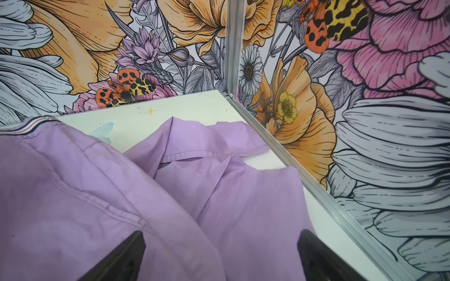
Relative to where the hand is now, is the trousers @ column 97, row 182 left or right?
That's left.

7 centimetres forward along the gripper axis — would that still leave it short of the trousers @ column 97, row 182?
Nope.

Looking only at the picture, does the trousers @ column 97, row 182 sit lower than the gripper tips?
Nope.

